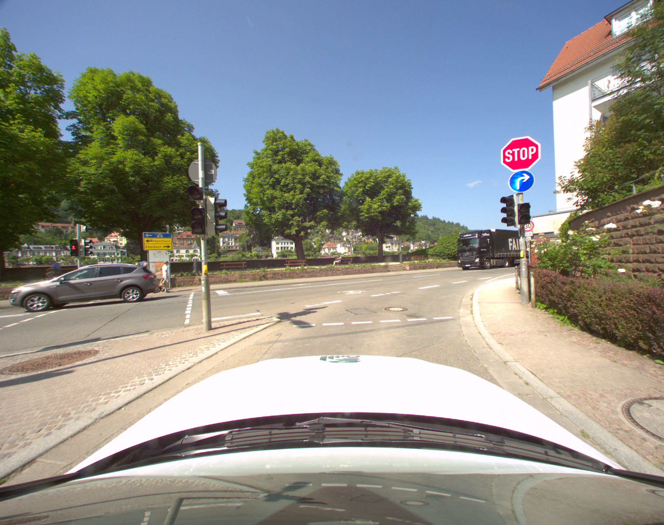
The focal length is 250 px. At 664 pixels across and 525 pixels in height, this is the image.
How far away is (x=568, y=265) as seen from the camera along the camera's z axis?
5996 millimetres

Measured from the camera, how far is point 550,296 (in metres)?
5.35

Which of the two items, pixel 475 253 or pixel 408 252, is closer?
pixel 475 253

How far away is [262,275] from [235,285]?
304 cm

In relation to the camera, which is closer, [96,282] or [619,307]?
[619,307]

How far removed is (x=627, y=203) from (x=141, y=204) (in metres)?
26.9

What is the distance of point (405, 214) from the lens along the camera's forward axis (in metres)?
33.2

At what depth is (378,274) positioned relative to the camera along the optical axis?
73.9 ft

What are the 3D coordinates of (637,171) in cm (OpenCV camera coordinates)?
(811, -239, 669)

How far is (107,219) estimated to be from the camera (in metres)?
17.2

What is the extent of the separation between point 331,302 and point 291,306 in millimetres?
1414

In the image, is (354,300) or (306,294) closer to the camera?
(354,300)

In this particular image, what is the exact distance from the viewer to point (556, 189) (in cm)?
757

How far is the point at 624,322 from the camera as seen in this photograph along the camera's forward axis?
333 cm

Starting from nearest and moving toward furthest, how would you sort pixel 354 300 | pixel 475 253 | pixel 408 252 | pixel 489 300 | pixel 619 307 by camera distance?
1. pixel 619 307
2. pixel 489 300
3. pixel 354 300
4. pixel 475 253
5. pixel 408 252

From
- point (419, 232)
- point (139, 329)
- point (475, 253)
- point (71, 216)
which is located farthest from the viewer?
point (419, 232)

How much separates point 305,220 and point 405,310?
74.9 ft

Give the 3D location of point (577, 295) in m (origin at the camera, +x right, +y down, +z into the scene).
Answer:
(4.11, 0.57, 4.24)

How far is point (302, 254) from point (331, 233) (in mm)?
4012

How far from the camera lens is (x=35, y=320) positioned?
24.3 feet

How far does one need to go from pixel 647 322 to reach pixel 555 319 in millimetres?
2092

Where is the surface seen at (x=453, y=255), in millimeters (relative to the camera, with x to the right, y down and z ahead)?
(15117, -715, 32107)

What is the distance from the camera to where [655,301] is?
9.48 feet
